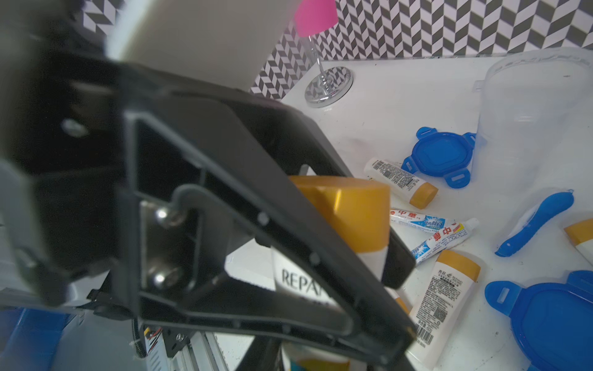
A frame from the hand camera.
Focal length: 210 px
which farther the spot at pixel (476, 179) or the spot at pixel (522, 321) - The spot at pixel (476, 179)
camera-to-spot at pixel (316, 131) distance - 9.3 cm
farther from lens, the spot at pixel (447, 192) or the spot at pixel (489, 344) - The spot at pixel (447, 192)
the spot at pixel (376, 169) ↔ the spot at pixel (476, 179) distance - 13.6 cm
measured depth of the spot at pixel (479, 286) - 23.7 cm
real distance the spot at pixel (522, 321) to the spot at pixel (447, 192) - 15.9 cm
distance from camera to the spot at pixel (376, 169) - 34.9 cm
